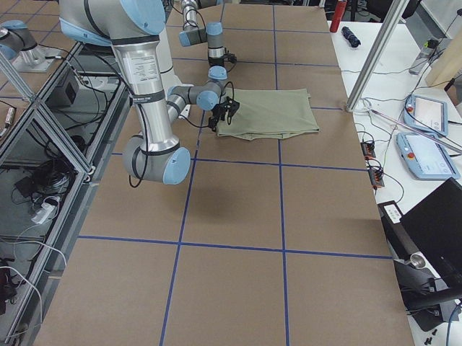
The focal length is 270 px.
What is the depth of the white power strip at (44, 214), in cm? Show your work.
Physical size ≈ 16.2 cm
Edge pixels: (37, 223), (50, 204)
Apparent size = √((50 - 37)² + (223 - 204)²) = 23 px
Distance from the camera = focal length · physical size / apparent size = 270 · 16.2 / 23 = 190.2 cm
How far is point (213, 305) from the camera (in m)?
0.898
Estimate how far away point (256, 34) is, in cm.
189.5
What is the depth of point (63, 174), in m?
2.023
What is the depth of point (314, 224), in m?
1.067
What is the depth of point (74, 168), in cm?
204.7
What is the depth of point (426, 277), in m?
1.014
